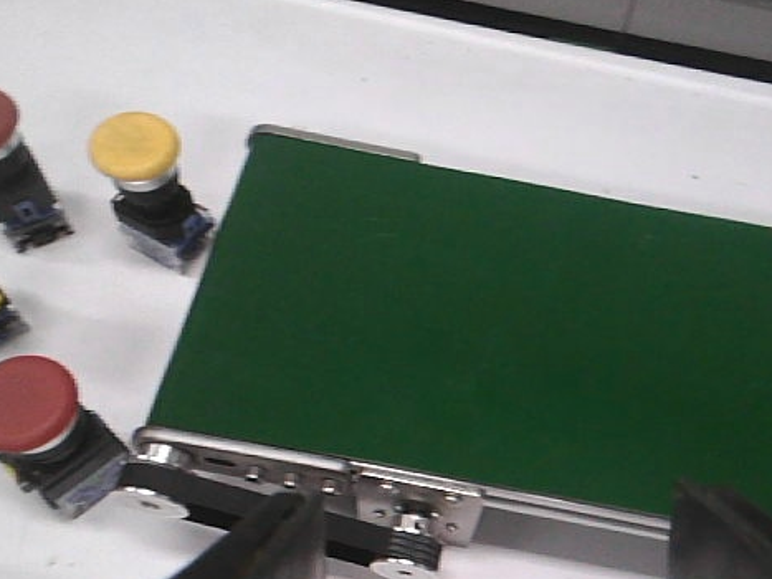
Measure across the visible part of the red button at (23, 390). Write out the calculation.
Physical size ≈ 3.6 cm
Endpoints: (23, 356), (23, 450)
Apparent size = 450 − 356 = 94 px
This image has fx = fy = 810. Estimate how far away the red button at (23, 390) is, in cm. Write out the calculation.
Depth = focal length × physical size / apparent size = 810 × 3.6 / 94 = 31.0 cm
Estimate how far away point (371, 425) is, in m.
0.31
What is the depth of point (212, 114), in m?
0.47
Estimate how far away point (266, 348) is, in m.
0.32
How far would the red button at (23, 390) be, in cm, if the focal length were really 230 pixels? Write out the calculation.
Depth = focal length × physical size / apparent size = 230 × 3.6 / 94 = 8.8 cm
